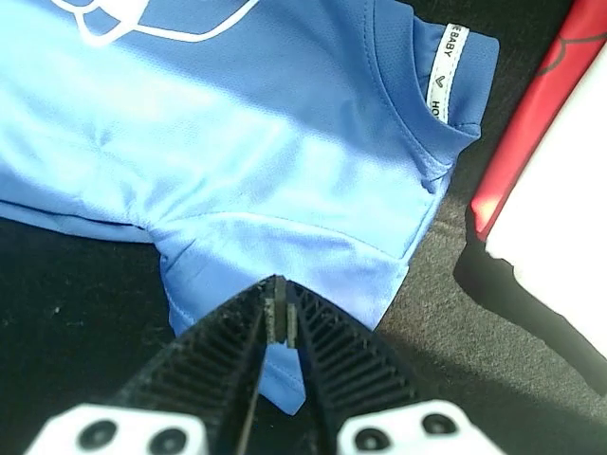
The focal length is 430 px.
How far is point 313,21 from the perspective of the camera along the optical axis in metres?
0.229

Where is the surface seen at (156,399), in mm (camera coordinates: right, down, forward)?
(-28, 35, 84)

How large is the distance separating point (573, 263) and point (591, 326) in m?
0.038

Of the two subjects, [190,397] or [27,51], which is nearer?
[190,397]

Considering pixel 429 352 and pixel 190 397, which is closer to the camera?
pixel 190 397

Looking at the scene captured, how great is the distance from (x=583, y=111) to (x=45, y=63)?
27.9cm

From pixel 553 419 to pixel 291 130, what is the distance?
0.252 meters

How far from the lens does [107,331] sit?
26.5 centimetres

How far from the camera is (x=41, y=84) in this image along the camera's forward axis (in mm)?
231

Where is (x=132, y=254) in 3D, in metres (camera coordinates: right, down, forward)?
(-0.098, 0.019, 0.255)

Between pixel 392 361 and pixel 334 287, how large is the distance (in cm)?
15.9

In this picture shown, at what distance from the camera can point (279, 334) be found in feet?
0.413

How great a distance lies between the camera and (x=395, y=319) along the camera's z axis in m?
0.267

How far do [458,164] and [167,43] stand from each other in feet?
0.572

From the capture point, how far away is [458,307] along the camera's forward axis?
26.7 centimetres

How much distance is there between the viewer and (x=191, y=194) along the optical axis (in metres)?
0.245

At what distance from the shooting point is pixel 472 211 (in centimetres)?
25.4

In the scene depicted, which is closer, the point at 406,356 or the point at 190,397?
the point at 190,397

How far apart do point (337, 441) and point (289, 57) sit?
20.2 cm

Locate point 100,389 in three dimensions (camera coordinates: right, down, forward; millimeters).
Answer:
(-126, 106, 274)

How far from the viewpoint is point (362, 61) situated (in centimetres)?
23.1
